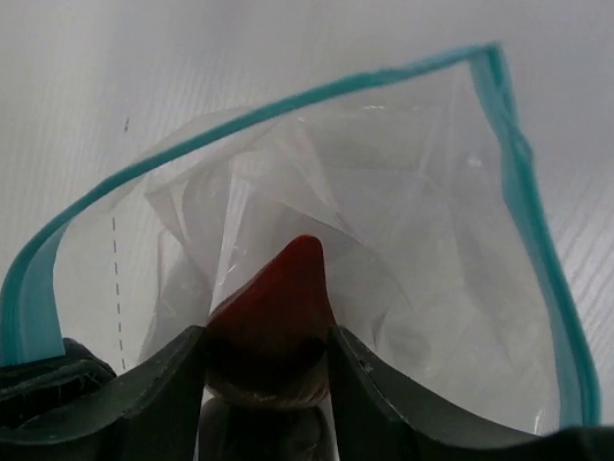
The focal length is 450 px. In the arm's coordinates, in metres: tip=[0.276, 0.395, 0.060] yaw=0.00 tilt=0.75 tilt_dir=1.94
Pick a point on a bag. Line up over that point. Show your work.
Bag: at (400, 166)
Where the gripper would land: (265, 334)
Gap right in the image ≈ 0.039 m
Gap up in the image ≈ 0.056 m
Image right, in the arm's axes = (cos(yaw), sin(yaw)) = (cos(0.00), sin(0.00)) = (1.000, 0.000)
Image up, in the arm's axes = (-sin(yaw), cos(yaw)) = (0.000, 1.000)
Move = gap right × image right + gap up × image up = 0.039 × (1.000, 0.000) + 0.056 × (0.000, 1.000) = (0.039, 0.056) m
New position = tip + move = (0.276, 0.395) + (0.039, 0.056) = (0.315, 0.451) m
Distance to move = √(0.039² + 0.056²) = 0.068 m
Lined up already (within 0.02 m)? 0.068 ≥ 0.02, so no
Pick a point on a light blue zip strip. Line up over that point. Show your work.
Light blue zip strip: at (28, 325)
Where the gripper would land: (265, 334)
Gap right in the image ≈ -0.028 m
Gap up in the image ≈ 0.019 m
Image right, in the arm's axes = (cos(yaw), sin(yaw)) = (cos(0.00), sin(0.00)) = (1.000, 0.000)
Image up, in the arm's axes = (-sin(yaw), cos(yaw)) = (0.000, 1.000)
Move = gap right × image right + gap up × image up = -0.028 × (1.000, 0.000) + 0.019 × (0.000, 1.000) = (-0.028, 0.019) m
New position = tip + move = (0.276, 0.395) + (-0.028, 0.019) = (0.248, 0.414) m
Distance to move = √((-0.028)² + 0.019²) = 0.034 m
Lined up already (within 0.02 m)? 0.034 ≥ 0.02, so no
